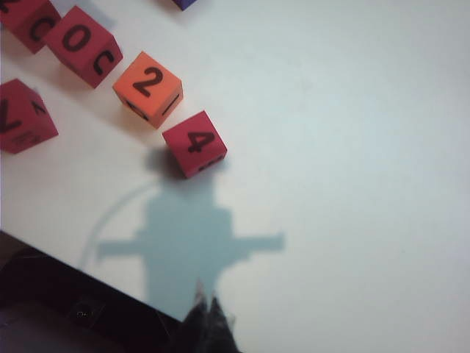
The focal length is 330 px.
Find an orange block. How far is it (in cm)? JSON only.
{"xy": [147, 87], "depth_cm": 34.6}
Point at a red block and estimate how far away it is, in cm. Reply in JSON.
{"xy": [196, 145], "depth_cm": 34.6}
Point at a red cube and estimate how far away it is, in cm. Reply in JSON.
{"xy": [78, 40], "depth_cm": 34.3}
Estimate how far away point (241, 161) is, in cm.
40.2
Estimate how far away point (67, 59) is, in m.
0.341
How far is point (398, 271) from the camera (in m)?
0.411
